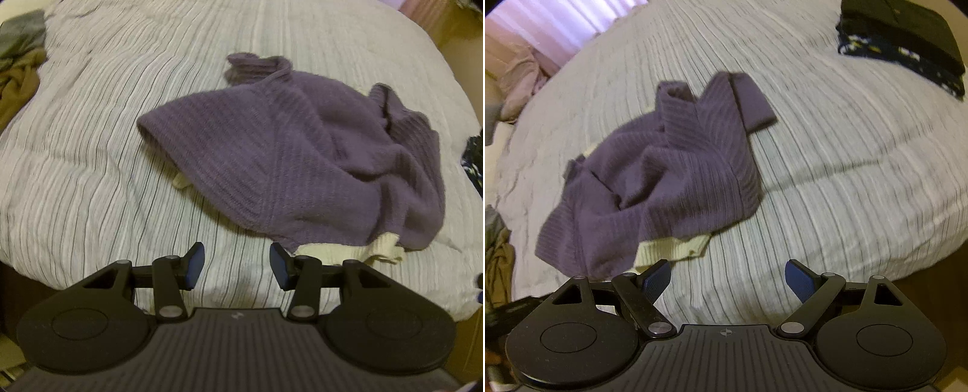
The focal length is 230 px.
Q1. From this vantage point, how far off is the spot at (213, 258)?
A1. Estimated at 24.8 cm.

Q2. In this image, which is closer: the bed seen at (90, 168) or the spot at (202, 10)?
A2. The bed seen at (90, 168).

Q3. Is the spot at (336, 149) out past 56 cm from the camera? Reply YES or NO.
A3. NO.

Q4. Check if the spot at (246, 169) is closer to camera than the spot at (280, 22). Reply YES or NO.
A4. YES.

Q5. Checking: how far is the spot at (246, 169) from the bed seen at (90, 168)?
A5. About 21.9 cm.

